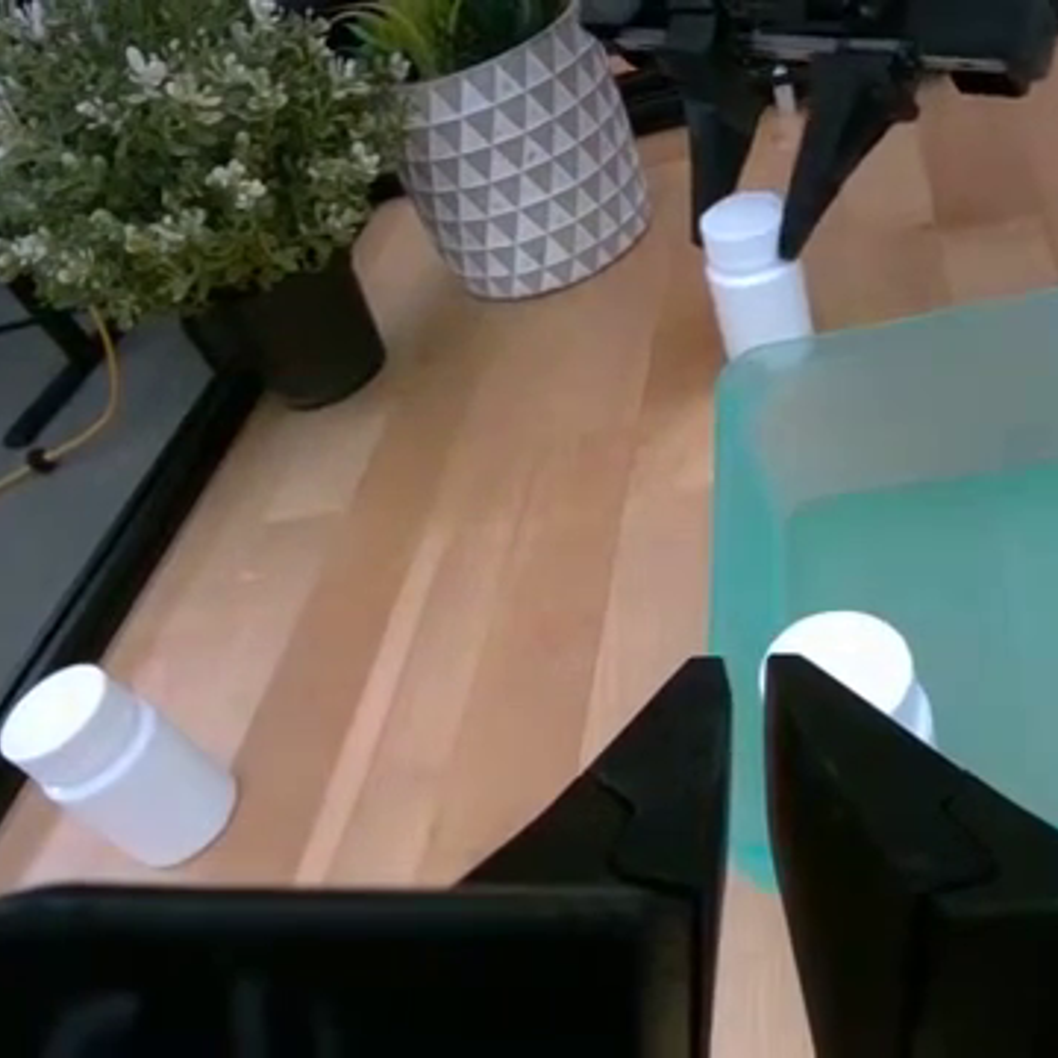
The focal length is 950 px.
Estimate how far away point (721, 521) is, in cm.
27.7
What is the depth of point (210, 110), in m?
0.380
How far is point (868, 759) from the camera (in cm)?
7.8
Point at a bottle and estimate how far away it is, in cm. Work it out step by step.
Pixel: (756, 283)
Opposite edges: (708, 281), (791, 261)
Size in the image = √((791 - 708)² + (281 - 261)²) = 85 px
Physical size ≈ 3.5 cm
Depth = focal length × physical size / size in the image = 950 × 3.5 / 85 = 39.1 cm
